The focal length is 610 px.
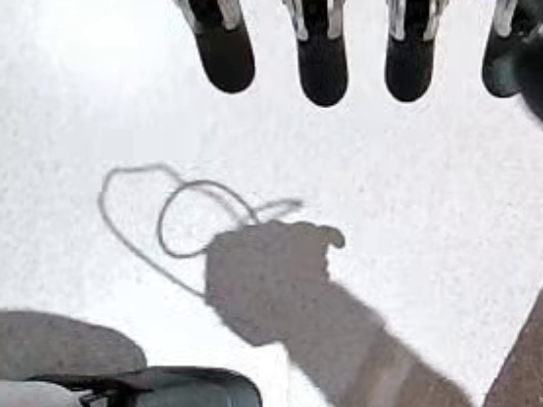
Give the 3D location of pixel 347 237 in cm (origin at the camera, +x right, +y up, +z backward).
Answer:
(6.9, -3.1, -54.3)

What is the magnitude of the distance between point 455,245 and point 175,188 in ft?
0.838

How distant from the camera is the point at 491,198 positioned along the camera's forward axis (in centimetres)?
55.8

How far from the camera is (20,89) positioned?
1.801ft

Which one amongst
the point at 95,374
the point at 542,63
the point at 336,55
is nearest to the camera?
the point at 542,63

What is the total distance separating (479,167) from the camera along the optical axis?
0.564 meters

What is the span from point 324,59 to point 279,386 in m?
0.382

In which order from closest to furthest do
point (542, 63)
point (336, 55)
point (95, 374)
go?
point (542, 63), point (336, 55), point (95, 374)

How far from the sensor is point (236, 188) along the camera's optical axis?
54.7 cm

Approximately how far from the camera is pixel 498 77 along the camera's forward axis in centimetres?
15.9

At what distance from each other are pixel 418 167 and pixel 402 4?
404mm

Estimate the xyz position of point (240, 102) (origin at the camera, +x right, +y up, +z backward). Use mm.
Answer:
(-26, 89, -564)

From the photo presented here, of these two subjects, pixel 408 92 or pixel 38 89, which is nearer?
pixel 408 92

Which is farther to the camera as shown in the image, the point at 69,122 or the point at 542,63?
the point at 69,122

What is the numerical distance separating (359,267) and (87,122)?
0.264 meters

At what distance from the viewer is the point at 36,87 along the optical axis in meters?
0.551

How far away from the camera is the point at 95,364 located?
50.8cm

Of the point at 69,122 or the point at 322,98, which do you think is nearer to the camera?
the point at 322,98

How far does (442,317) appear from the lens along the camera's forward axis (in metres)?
0.530

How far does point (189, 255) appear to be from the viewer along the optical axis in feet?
1.746

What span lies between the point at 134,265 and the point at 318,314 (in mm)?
161

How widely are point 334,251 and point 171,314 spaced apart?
0.491 ft

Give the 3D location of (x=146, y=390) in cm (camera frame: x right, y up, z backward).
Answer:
(-9.7, -14.7, -48.0)
